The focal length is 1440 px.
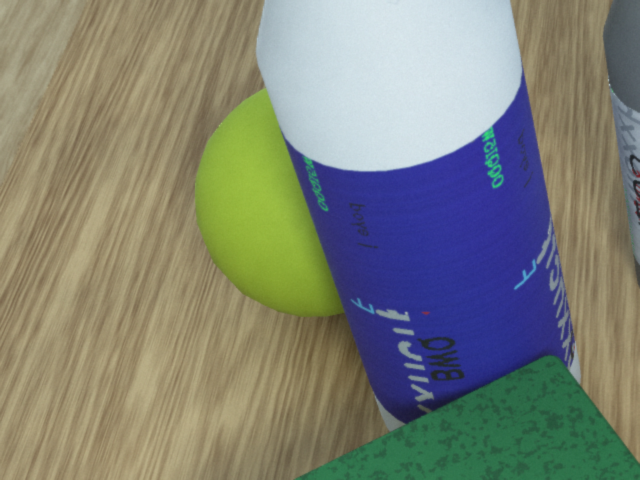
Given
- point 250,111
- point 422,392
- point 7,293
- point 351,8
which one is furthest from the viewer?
point 7,293

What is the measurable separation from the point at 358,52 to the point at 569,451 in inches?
4.79

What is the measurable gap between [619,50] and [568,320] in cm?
8.2

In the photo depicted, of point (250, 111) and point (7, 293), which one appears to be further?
point (7, 293)

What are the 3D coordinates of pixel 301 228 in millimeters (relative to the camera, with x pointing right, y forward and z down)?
(-6, 436, -3)

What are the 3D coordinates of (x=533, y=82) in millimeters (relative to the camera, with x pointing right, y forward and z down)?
(81, 545, -59)

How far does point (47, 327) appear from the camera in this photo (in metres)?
0.516

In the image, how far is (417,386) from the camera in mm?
406

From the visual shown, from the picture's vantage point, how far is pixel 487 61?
33.7 cm

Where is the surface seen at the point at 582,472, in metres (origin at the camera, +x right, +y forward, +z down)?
(0.067, 0.369, 0.059)

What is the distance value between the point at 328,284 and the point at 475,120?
11.7 cm

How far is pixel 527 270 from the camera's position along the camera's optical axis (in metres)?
0.384

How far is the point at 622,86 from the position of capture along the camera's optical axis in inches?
15.48

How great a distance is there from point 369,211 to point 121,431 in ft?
0.507

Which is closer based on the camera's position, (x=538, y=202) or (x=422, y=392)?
(x=538, y=202)

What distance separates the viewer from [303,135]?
13.78 inches

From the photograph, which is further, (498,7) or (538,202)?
(538,202)

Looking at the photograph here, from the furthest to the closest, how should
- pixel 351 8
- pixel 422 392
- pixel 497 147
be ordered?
pixel 422 392, pixel 497 147, pixel 351 8

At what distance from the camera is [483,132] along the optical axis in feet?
1.137

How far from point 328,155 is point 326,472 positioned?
0.303 feet

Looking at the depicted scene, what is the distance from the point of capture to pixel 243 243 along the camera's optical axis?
0.444 m

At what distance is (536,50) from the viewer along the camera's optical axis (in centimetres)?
55.8

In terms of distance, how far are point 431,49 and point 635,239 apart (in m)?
0.139
